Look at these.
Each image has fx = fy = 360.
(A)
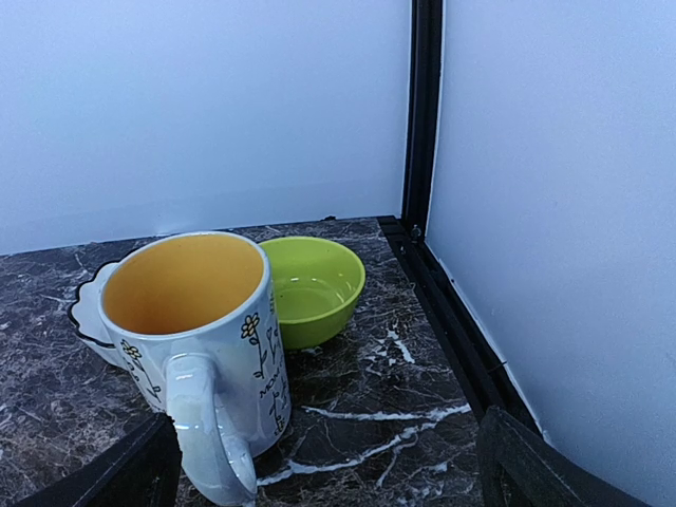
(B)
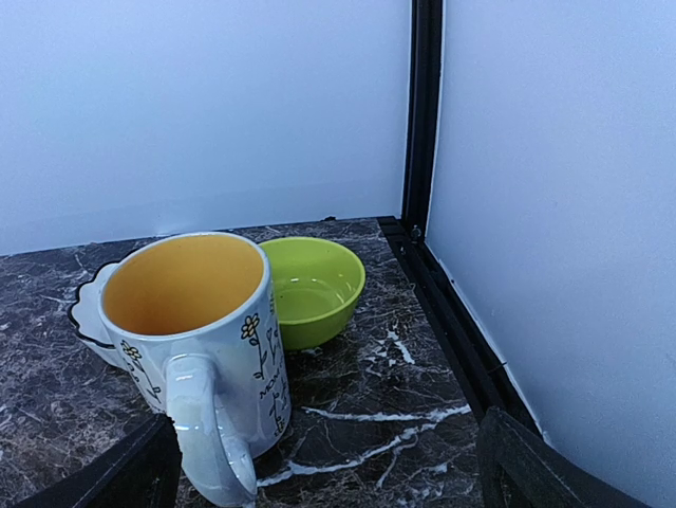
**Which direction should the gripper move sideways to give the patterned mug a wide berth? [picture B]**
Right.

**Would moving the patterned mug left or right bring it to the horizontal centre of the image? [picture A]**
Right.

